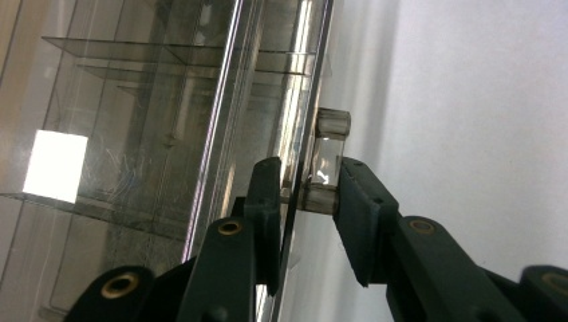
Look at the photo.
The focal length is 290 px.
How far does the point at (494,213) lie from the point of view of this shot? 16.0 centimetres
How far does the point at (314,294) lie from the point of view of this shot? 17.7 centimetres
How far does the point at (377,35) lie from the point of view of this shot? 18.7 centimetres
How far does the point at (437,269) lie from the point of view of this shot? 5.5 centimetres
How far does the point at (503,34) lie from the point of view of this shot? 17.0 centimetres
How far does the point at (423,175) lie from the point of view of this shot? 17.1 centimetres
